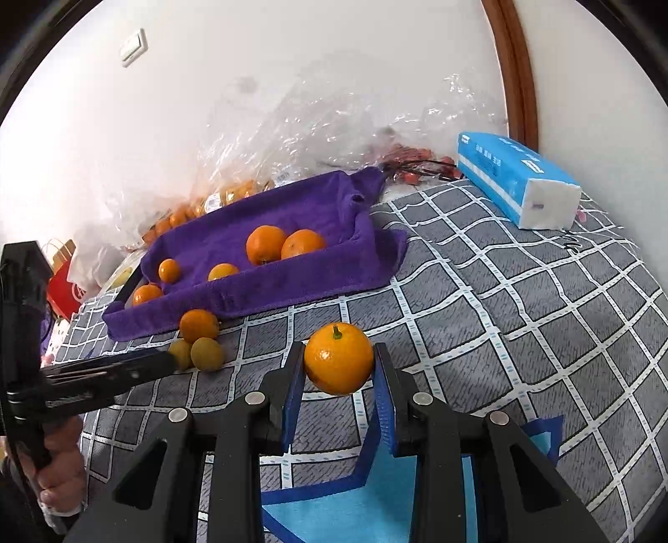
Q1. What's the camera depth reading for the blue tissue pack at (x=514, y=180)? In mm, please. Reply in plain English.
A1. The estimated depth of the blue tissue pack at (x=514, y=180) from the camera is 182 mm.

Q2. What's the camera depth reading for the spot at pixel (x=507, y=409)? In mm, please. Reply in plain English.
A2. The estimated depth of the spot at pixel (x=507, y=409) from the camera is 96 mm.

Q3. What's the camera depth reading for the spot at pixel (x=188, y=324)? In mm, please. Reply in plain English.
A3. The estimated depth of the spot at pixel (x=188, y=324) from the camera is 185 mm.

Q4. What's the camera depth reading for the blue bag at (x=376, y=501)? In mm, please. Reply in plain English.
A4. The estimated depth of the blue bag at (x=376, y=501) from the camera is 85 mm.

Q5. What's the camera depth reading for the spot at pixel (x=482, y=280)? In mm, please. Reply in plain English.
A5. The estimated depth of the spot at pixel (x=482, y=280) from the camera is 167 mm.

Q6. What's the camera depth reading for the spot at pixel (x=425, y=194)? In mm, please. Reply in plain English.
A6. The estimated depth of the spot at pixel (x=425, y=194) from the camera is 282 mm.

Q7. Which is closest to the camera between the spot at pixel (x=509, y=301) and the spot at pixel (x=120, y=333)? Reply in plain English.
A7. Comparing the spot at pixel (x=509, y=301) with the spot at pixel (x=120, y=333), the nearer to the camera is the spot at pixel (x=509, y=301).

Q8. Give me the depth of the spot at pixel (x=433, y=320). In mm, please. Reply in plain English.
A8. Looking through the camera, the spot at pixel (x=433, y=320) is about 154 mm away.

